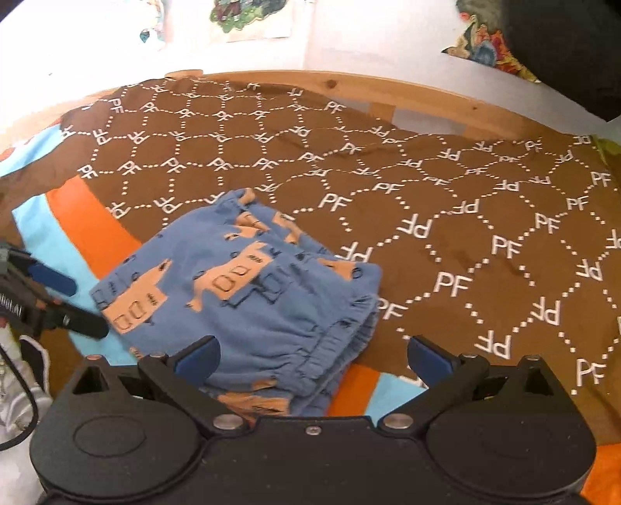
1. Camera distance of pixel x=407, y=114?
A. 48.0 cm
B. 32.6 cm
A. 48.0 cm
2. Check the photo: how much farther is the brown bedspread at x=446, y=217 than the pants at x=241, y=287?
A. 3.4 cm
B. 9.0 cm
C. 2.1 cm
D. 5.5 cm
B. 9.0 cm
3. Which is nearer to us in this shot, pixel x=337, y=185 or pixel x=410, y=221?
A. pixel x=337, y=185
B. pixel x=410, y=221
B. pixel x=410, y=221
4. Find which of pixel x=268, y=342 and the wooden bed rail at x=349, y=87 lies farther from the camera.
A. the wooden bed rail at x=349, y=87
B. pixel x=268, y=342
A. the wooden bed rail at x=349, y=87
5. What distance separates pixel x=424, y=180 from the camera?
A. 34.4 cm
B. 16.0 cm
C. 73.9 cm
A. 34.4 cm
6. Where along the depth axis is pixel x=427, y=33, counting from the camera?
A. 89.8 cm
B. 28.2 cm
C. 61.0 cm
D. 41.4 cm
D. 41.4 cm
